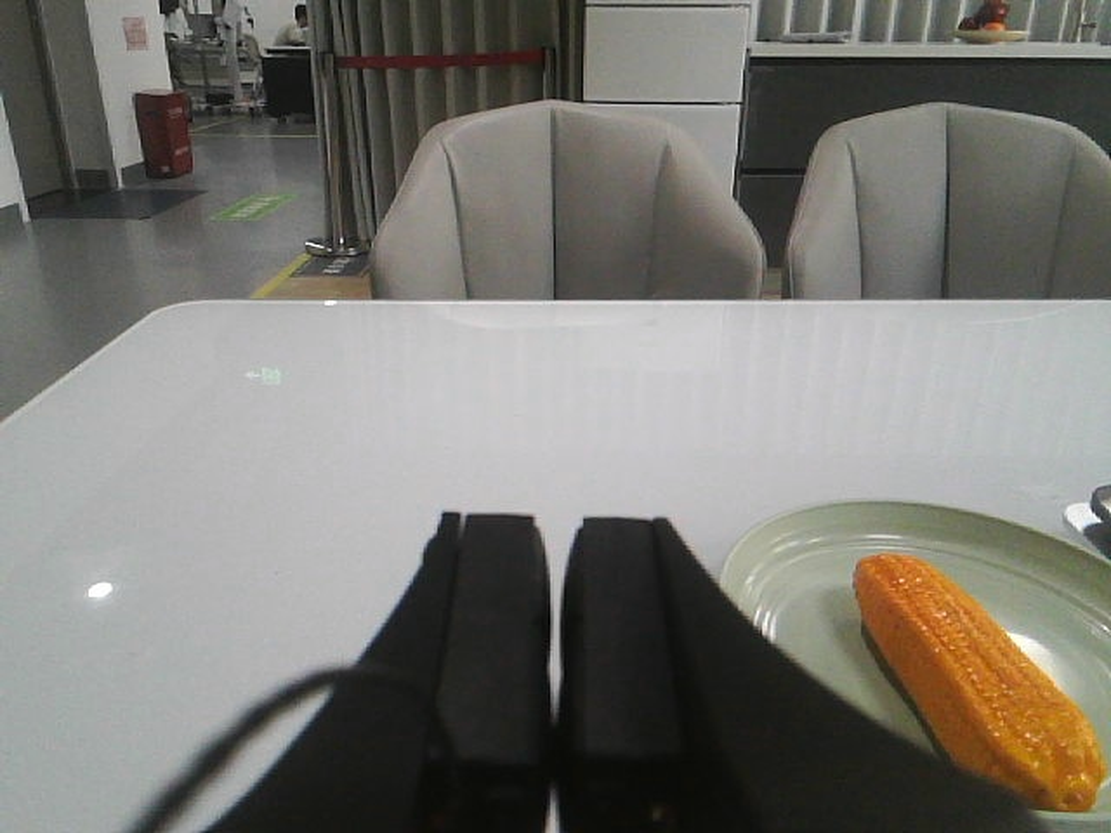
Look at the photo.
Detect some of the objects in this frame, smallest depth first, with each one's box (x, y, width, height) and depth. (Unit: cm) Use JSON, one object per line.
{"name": "black object", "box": [653, 521, 392, 312], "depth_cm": 6.6}
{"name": "black object", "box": [557, 519, 125, 314], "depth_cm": 7.5}
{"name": "black object", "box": [437, 515, 115, 318], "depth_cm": 7.9}
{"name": "light green plate", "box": [720, 502, 391, 329], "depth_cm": 41.4}
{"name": "beige upholstered chair", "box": [370, 101, 396, 199], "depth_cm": 113.2}
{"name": "beige upholstered chair", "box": [785, 102, 326, 196], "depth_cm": 114.9}

